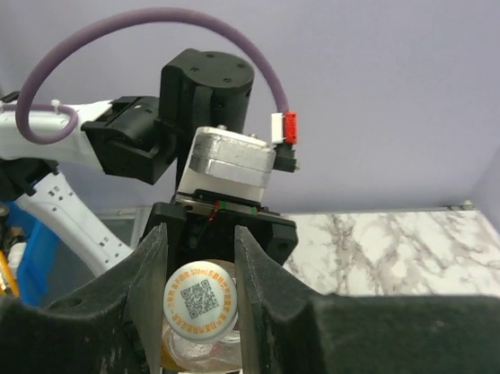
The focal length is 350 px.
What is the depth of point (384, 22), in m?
0.593
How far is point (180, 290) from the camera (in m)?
0.121
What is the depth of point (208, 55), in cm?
28.1
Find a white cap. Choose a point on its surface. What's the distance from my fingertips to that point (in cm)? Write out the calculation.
Where the fingertips would meet: pixel (205, 234), depth ≈ 14.9 cm
White cap: pixel (199, 304), depth ≈ 11.9 cm
Ahead = object depth − fingertip depth = 11.9 − 14.9 = -3.0 cm
Right of the fingertips ≈ -0.1 cm
Down from the fingertips ≈ 2.0 cm
Total distance = √(ahead² + right² + down²) = √((-3.0)² + (-0.1)² + 2.0²) = 3.6 cm
